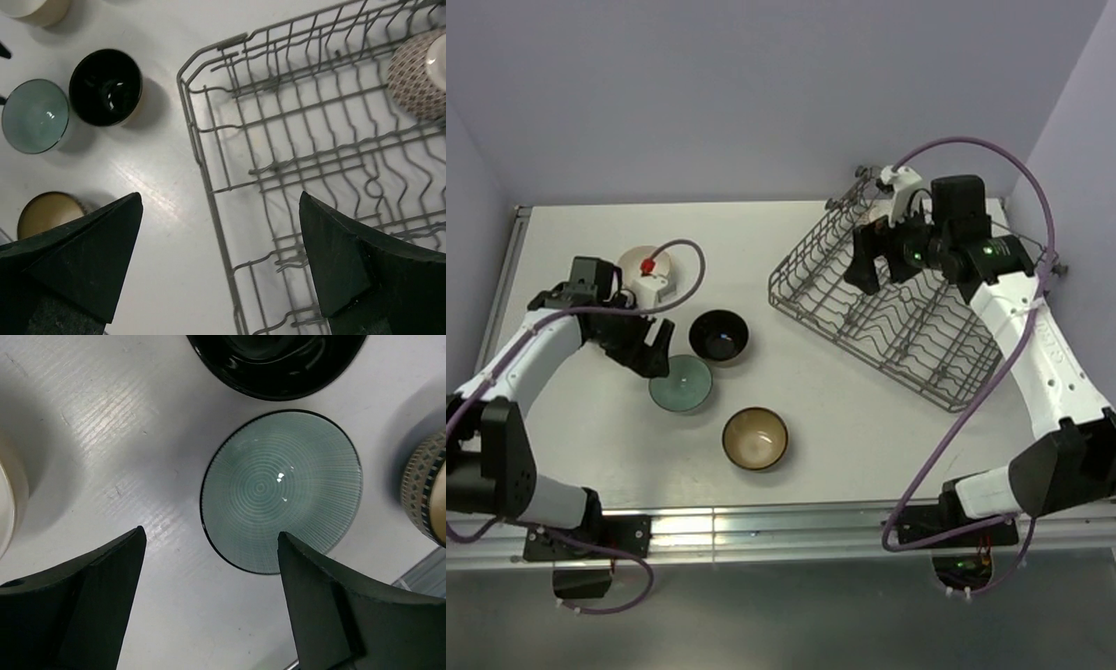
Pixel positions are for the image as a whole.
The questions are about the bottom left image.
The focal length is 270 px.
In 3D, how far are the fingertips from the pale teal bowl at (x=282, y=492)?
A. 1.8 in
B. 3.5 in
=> B.
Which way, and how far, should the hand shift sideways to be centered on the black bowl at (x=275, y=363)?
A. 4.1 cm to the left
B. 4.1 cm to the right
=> B.
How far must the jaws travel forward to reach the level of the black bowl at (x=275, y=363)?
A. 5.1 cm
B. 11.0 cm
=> B.
